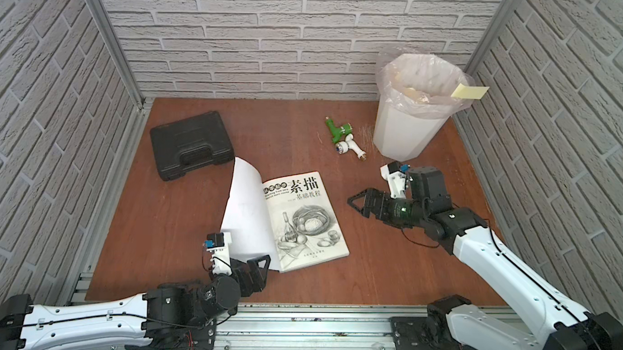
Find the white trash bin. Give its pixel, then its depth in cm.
(414, 106), 84.3 cm
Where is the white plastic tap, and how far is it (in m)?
(349, 143), 1.083 m
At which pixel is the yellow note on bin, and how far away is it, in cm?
(463, 92), 87.8 cm
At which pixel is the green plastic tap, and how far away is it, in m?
(339, 134), 1.117 m
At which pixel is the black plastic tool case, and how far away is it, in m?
(181, 147), 1.021 m
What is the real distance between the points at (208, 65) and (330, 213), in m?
0.645
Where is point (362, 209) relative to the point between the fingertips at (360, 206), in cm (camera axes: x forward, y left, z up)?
-9.1, 1.7, 1.4
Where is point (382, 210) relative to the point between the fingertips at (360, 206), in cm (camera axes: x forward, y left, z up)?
-10.7, -2.1, 1.5
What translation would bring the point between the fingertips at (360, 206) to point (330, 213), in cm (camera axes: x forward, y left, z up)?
9.9, 6.0, -4.1
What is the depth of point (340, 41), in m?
1.071
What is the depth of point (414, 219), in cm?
68.2
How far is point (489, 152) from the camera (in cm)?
105.3
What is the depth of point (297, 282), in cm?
83.1
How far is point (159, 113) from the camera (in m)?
1.198
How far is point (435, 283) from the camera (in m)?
0.834
